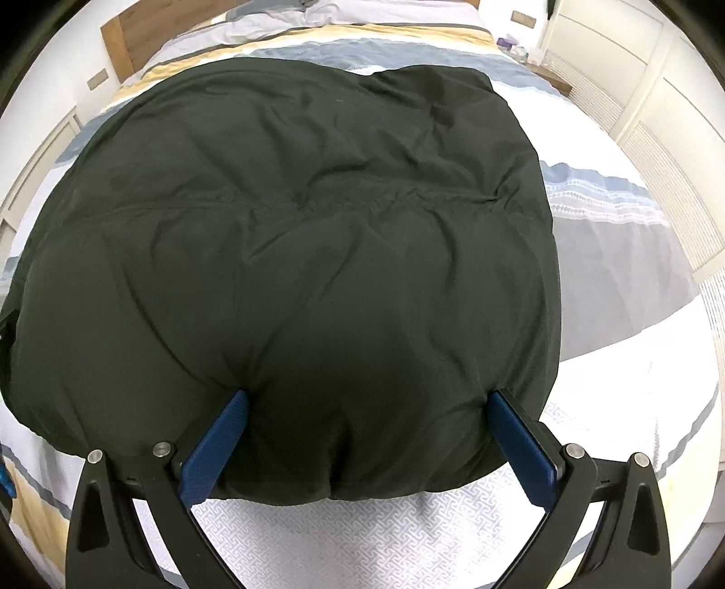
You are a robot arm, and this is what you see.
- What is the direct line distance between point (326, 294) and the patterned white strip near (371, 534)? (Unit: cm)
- Between point (326, 294) and the patterned white strip near (371, 534), the distance is 16.8 cm.
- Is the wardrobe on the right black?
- No, it's white.
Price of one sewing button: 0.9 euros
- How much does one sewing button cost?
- One sewing button costs 0.9 euros.
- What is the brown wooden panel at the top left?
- It looks like the bed's headboard.
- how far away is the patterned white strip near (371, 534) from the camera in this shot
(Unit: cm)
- The z-distance from the camera to the patterned white strip near (371, 534) is 14.6 cm.
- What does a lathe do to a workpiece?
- A lathe spins the workpiece so a cutting tool can shape it.
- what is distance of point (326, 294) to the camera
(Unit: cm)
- The depth of point (326, 294) is 10.6 cm.
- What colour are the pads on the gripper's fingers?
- The pads on the gripper's fingers are blue.
